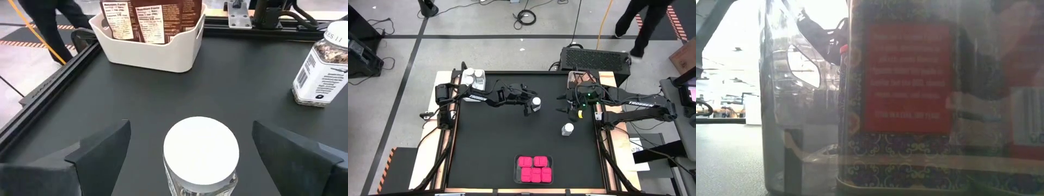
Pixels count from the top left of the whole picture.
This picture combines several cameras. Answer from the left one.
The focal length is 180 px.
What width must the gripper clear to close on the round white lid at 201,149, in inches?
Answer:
About 1.7 in
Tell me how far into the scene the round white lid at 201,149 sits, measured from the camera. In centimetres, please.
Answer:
About 10.4 cm
